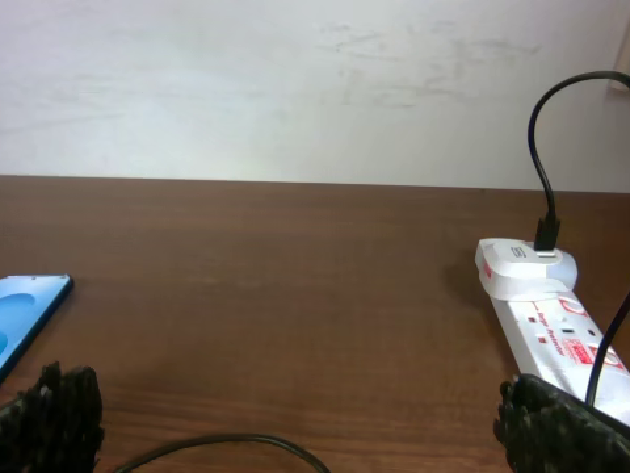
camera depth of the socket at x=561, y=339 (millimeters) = 312
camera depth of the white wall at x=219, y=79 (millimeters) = 566
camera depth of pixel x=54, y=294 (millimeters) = 380
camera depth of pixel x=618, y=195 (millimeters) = 606
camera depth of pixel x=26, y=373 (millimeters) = 314
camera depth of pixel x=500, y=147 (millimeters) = 590
